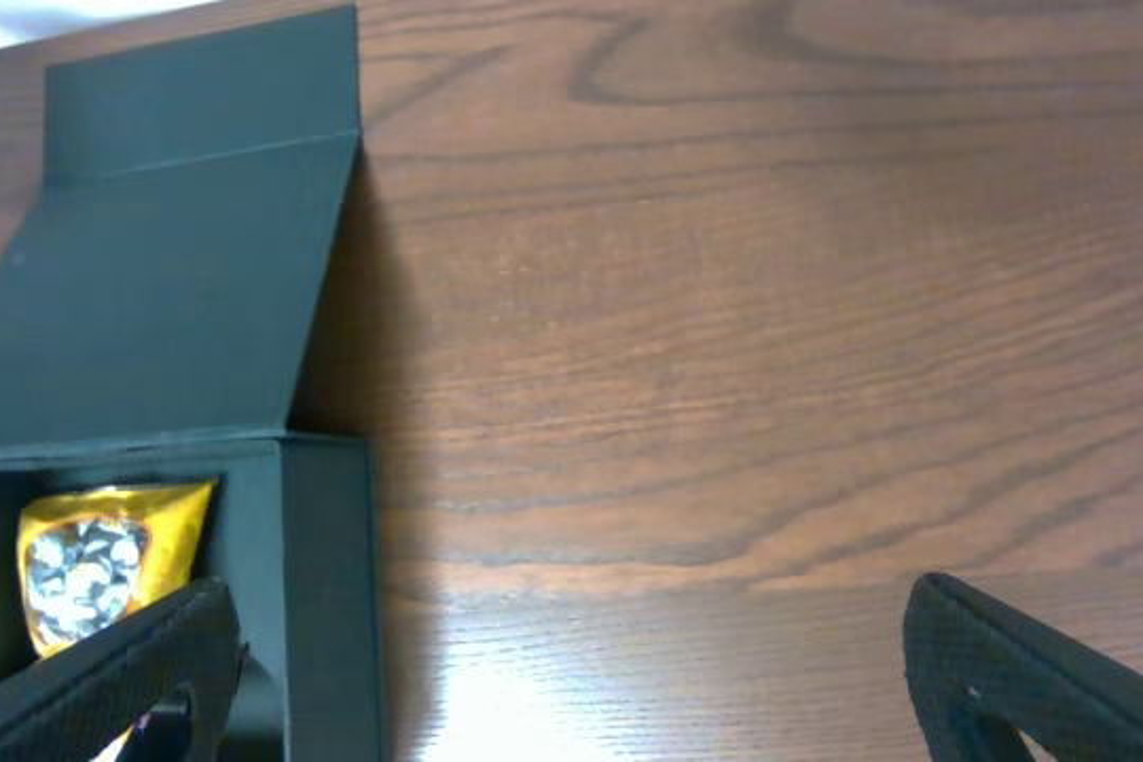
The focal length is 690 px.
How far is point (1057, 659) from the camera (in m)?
0.069
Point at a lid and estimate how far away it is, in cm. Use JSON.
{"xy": [128, 341], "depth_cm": 31.6}
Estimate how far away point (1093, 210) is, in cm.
30.7
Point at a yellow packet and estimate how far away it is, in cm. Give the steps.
Pixel: (109, 538)
Opposite edges: (19, 581), (196, 551)
Size in the image = √((196 - 19)² + (581 - 551)²) = 180 px
Physical size ≈ 8.7 cm
Depth = focal length · physical size / size in the image = 690 · 8.7 / 180 = 33.3 cm
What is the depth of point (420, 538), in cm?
34.2
